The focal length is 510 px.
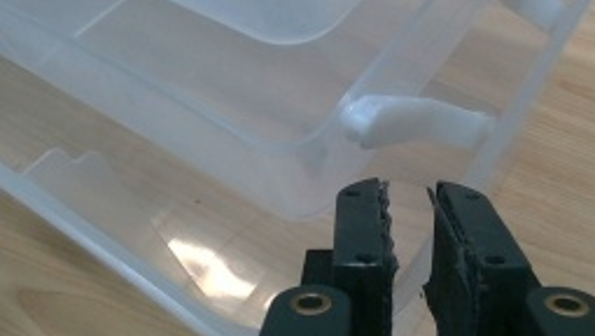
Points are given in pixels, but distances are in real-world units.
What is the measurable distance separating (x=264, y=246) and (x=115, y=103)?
0.124 metres

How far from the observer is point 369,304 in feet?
0.256

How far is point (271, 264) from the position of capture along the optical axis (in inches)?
8.75

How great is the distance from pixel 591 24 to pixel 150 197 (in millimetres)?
266

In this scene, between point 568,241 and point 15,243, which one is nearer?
point 568,241

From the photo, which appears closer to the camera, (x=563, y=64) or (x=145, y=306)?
(x=145, y=306)

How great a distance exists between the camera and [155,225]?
0.243m

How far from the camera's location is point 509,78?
270 mm

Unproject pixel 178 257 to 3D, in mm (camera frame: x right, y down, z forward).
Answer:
(-52, 40, 231)

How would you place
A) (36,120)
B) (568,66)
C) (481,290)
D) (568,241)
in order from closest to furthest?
1. (481,290)
2. (568,241)
3. (568,66)
4. (36,120)

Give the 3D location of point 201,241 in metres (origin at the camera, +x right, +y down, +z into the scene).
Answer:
(-0.042, 0.033, 0.234)

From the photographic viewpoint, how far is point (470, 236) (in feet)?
0.270

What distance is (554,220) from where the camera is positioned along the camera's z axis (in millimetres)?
215

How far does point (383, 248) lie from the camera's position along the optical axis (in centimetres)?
8.3

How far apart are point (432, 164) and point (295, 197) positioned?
0.068 metres

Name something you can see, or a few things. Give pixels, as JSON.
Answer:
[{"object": "thin clear wall", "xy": [162, 87]}]

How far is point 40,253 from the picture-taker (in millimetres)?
243
